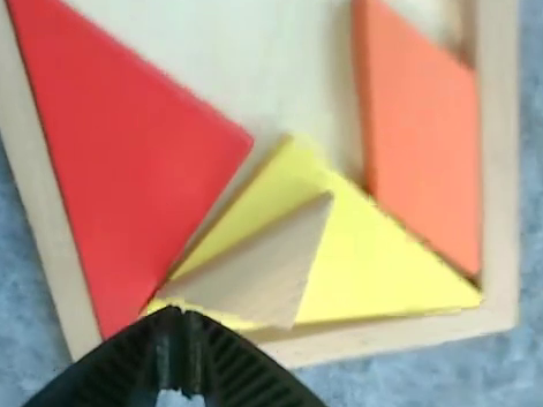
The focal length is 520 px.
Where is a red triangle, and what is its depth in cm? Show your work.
Location: (145, 157)
Edges: (50, 150), (208, 105)
Span in the image = sqrt((208 - 50)^2 + (150 - 105)^2) = 164 px
True span: about 3.9 cm
Distance = focal length * true span / span in the image = 520 * 3.9 / 164 = 12.4 cm
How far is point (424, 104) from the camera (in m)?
0.121
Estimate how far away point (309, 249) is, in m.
0.131
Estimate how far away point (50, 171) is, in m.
0.126
